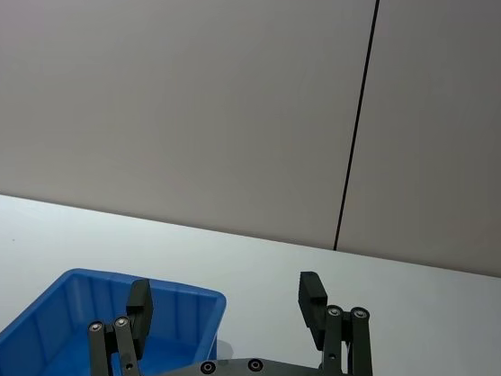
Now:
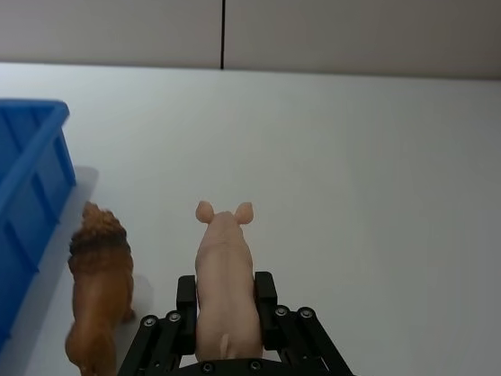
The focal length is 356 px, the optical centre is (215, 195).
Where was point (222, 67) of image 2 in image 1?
[335, 248]
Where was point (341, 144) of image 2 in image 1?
[466, 357]
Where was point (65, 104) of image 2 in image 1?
[223, 296]
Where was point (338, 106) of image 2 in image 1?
[457, 309]
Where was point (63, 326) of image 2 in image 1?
out of view
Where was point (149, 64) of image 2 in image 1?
[270, 236]
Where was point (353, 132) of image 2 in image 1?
[477, 344]
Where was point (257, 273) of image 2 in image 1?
out of view
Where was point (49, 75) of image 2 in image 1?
[187, 237]
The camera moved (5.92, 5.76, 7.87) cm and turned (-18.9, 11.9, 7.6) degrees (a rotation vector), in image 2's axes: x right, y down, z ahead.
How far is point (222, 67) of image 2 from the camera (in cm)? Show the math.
Match in image 1: (335, 248)
Lens distortion: small
Without the rotation = (335, 248) rotated by (18.9, -11.9, -7.6) degrees = (255, 119)
Shift in y = 119 - 67 = 52 px
Pixels from centre = 119 - 195 = -76 px
Depth = (focal length · move down - pixels from centre · move ahead) / shift = (356 · 5.76 - (-76) · 7.87) / 52 = (2050.56 - (-598.12)) / 52 = 2648.68 / 52 = 50.9 cm
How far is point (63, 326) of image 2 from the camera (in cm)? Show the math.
Match in image 1: out of view, so can't triangulate
Depth ≈ 21.8 cm
